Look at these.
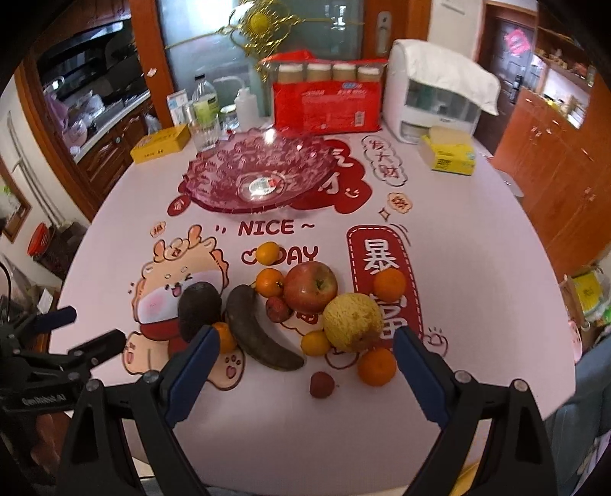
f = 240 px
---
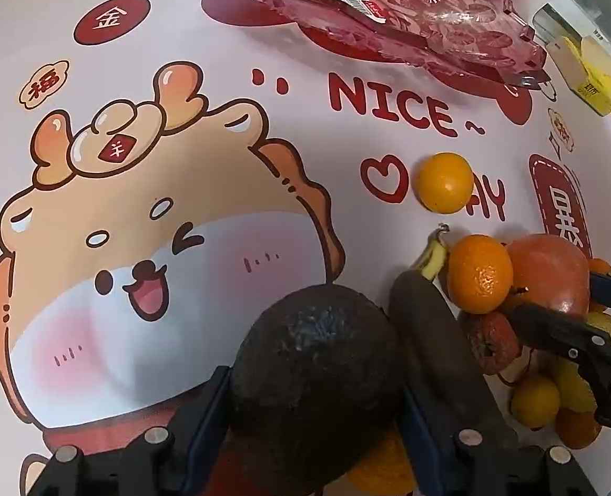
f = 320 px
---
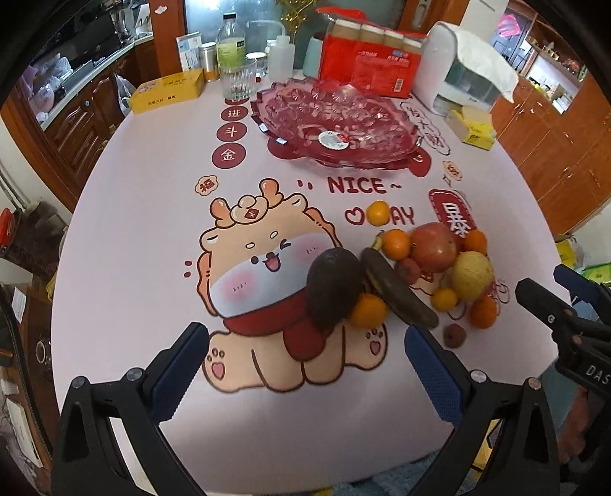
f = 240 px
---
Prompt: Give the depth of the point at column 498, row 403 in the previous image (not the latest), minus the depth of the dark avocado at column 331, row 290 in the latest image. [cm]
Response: -6.3 cm

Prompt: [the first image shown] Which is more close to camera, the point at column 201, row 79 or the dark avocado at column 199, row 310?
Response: The dark avocado at column 199, row 310

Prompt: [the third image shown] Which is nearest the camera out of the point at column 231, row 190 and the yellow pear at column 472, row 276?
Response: The yellow pear at column 472, row 276

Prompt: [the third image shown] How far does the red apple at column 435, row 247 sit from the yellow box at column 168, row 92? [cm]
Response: 60.5 cm

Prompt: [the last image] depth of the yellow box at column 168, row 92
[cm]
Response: 36.7 cm

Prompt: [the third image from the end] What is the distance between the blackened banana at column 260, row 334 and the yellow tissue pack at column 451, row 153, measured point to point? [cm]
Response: 55.4 cm

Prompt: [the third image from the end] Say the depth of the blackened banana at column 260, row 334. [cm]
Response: 24.6 cm

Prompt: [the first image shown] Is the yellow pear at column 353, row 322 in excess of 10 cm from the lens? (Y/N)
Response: Y

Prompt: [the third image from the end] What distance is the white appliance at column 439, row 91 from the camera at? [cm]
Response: 38.7 cm

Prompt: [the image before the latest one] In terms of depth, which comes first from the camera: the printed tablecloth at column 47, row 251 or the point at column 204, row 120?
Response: The printed tablecloth at column 47, row 251

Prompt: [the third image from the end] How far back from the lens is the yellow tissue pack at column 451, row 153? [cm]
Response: 43.3 cm

